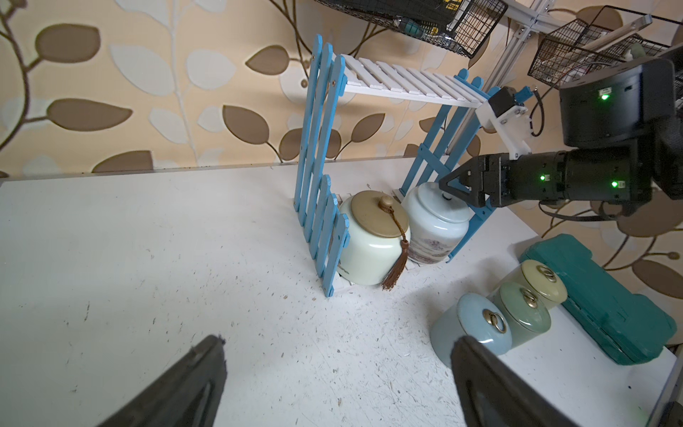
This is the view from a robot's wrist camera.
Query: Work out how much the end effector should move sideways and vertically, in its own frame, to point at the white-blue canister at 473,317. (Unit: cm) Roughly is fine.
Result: right: 18 centimetres / down: 18 centimetres
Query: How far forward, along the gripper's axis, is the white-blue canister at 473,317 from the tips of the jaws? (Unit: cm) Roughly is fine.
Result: ~17 centimetres
